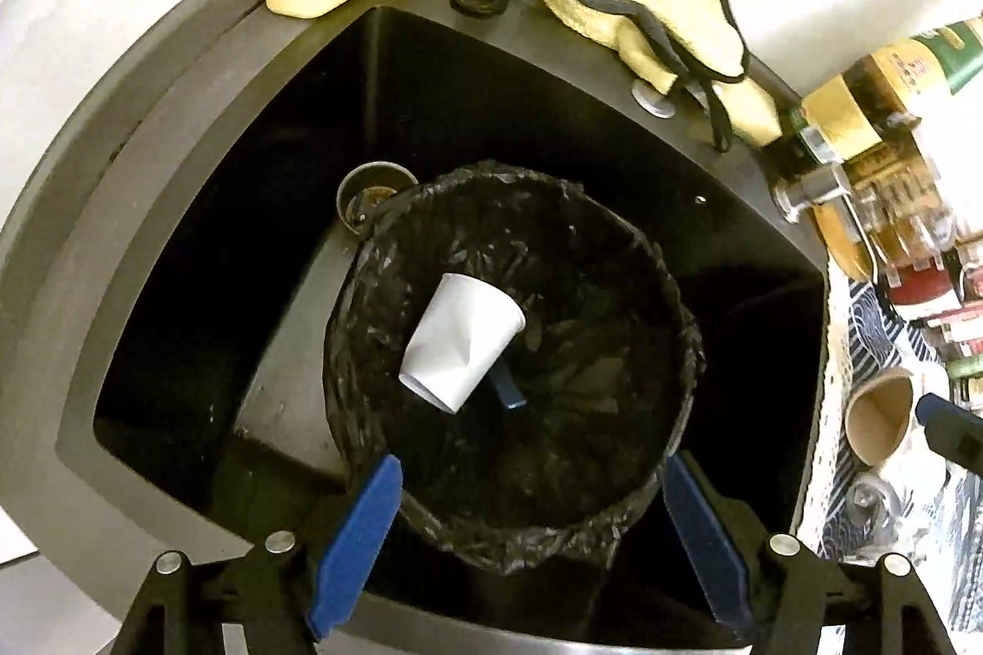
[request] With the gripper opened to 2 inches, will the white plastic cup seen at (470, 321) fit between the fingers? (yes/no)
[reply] No
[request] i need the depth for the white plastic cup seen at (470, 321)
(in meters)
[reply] Roughly 0.299 meters
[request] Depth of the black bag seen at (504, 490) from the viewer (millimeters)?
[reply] Roughly 293 millimeters
